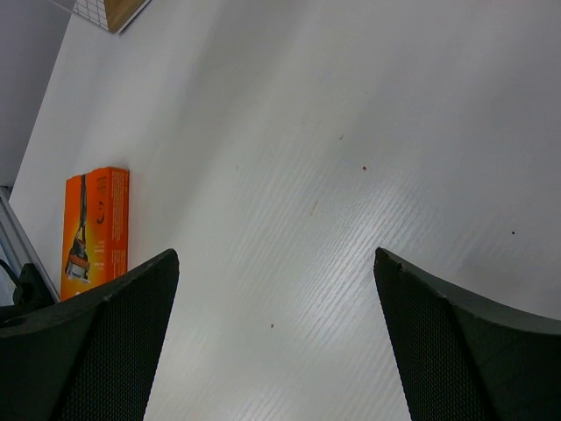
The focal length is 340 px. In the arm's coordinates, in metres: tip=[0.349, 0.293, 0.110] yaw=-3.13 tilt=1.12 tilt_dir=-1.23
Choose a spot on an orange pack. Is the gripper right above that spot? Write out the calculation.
Orange pack: at (96, 202)
Where the gripper would land: (357, 260)
Error right in the image ~ -0.293 m
Error up in the image ~ 0.068 m
Image right, in the arm's axes = (cos(yaw), sin(yaw)) = (cos(-3.13), sin(-3.13)) = (-1.000, -0.012)
Image up, in the arm's axes = (-sin(yaw), cos(yaw)) = (0.012, -1.000)
Move = error right * image right + error up * image up = -0.293 * (-1.000, -0.012) + 0.068 * (0.012, -1.000) = (0.294, -0.064) m
Goal = tip + move = (0.349, 0.293) + (0.294, -0.064) = (0.643, 0.229) m
Length of the move = sqrt(0.294**2 + (-0.064)**2) = 0.301 m
Lined up (within 0.02 m)? 0.301 >= 0.02, so no
